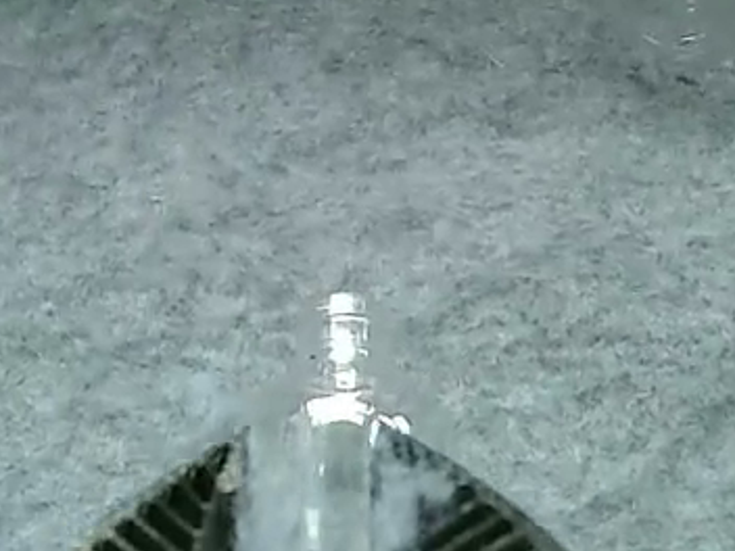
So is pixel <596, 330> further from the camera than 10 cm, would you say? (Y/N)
Y
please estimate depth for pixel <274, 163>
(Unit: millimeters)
238 mm
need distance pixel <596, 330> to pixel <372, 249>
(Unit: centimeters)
5.3 cm
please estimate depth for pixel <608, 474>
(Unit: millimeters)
189 mm
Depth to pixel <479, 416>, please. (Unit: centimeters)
19.6 cm
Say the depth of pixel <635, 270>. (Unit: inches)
8.6 in
